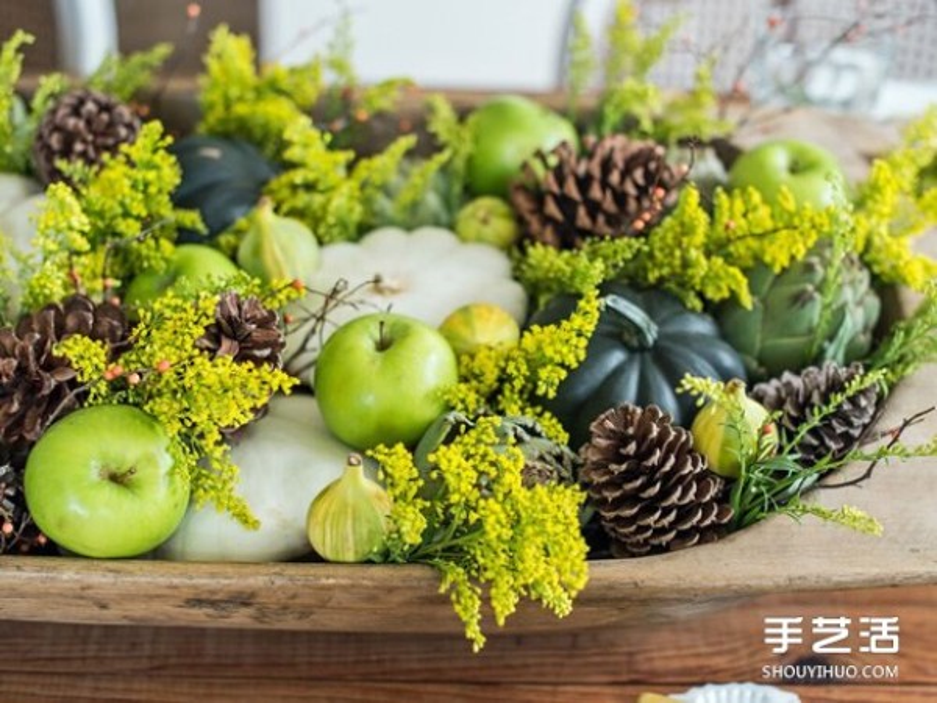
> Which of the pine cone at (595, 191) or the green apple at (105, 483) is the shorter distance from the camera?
green apple
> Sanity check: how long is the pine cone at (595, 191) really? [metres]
0.103
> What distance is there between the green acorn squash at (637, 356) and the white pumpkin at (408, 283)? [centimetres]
16.4
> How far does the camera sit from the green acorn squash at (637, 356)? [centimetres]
104.7
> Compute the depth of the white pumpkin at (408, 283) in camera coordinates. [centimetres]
113.7
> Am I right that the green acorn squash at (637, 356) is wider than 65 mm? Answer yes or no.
yes
